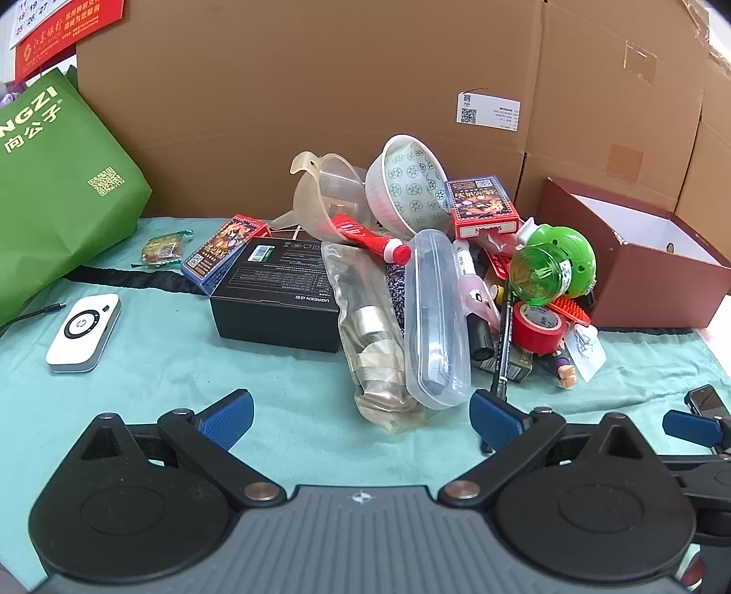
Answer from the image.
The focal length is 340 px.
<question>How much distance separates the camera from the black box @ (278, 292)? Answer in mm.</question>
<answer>It's 252 mm away.</answer>
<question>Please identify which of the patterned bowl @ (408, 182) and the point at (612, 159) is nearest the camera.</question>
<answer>Pretty sure it's the patterned bowl @ (408, 182).</answer>
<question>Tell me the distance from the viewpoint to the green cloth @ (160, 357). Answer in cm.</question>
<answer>Looks like 24.5 cm.</answer>
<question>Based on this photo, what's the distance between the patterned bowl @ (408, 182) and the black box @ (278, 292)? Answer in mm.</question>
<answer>It comes to 157 mm.</answer>
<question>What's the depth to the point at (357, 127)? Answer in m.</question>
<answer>0.375 m or so.</answer>
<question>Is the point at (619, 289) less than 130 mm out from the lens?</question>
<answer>no</answer>
